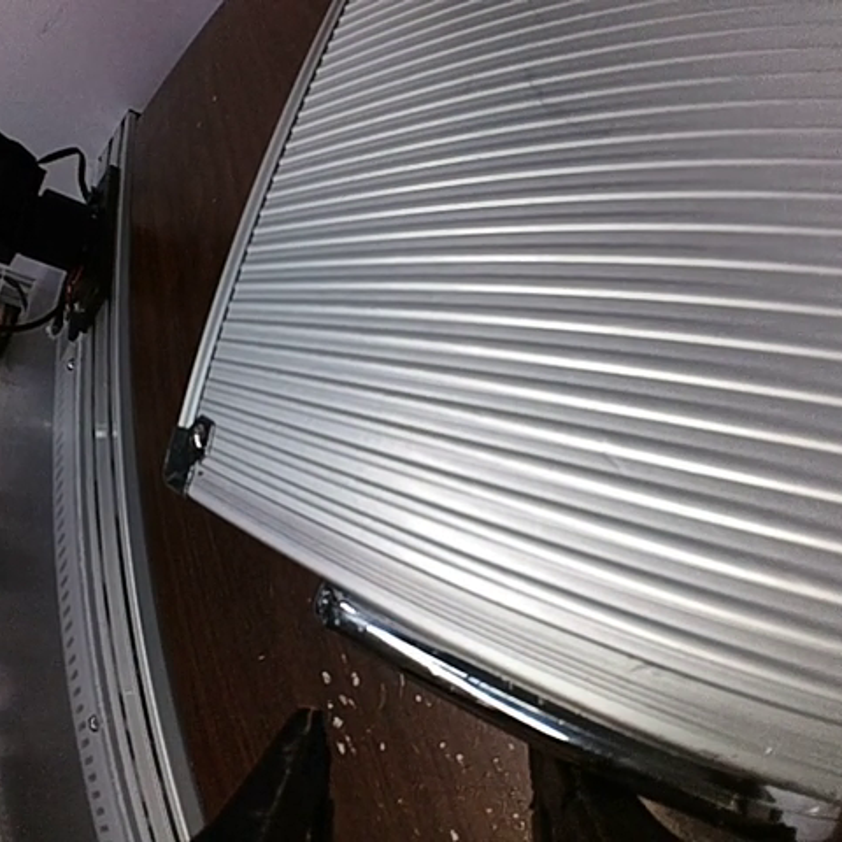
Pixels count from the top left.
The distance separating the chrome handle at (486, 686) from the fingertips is 2.9 centimeters.
